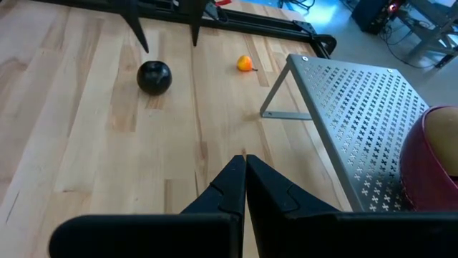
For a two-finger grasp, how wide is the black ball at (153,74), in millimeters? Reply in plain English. Measured across, the black ball at (153,74) comes to 56 mm.
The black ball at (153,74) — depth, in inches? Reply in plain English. The black ball at (153,74) sits 15.1 in from the camera.
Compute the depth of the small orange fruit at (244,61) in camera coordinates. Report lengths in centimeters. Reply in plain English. The distance from the camera to the small orange fruit at (244,61) is 50.1 cm.
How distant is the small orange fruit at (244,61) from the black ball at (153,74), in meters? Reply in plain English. From the black ball at (153,74) to the small orange fruit at (244,61) it is 0.203 m.
